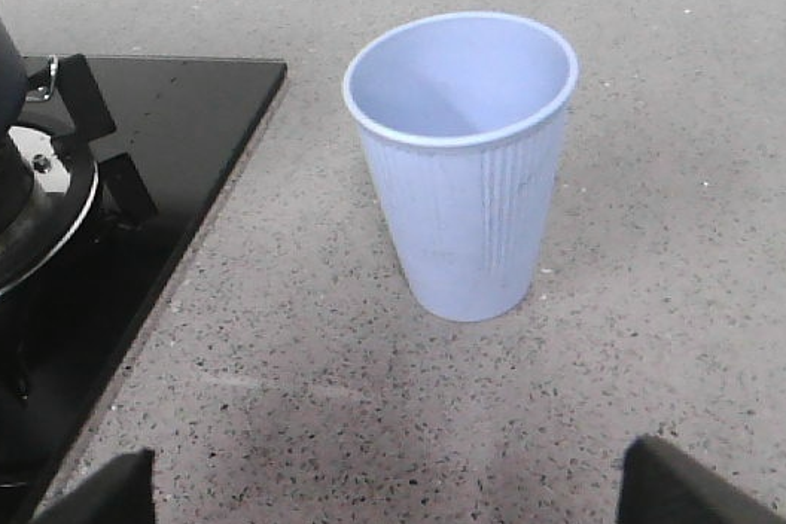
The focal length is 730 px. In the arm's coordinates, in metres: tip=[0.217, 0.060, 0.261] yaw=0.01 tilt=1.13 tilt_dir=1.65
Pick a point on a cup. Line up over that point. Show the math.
Cup: pixel (456, 98)
Where the gripper would land: below the image
Error right in the image ≈ 0.022 m
Error up in the image ≈ 0.211 m
Image right, in the arm's axes = (cos(yaw), sin(yaw)) = (cos(0.01), sin(0.01)) = (1.000, 0.010)
Image up, in the arm's axes = (-sin(yaw), cos(yaw)) = (-0.010, 1.000)
Move = error right × image right + error up × image up = 0.022 × (1.000, 0.010) + 0.211 × (-0.010, 1.000) = (0.020, 0.211) m
Target = tip + move = (0.217, 0.060) + (0.020, 0.211) = (0.237, 0.271) m
Distance to move = √(0.020² + 0.211²) = 0.212 m
Lined up before moving (within 0.02 m)? 0.212 ≥ 0.02, so no
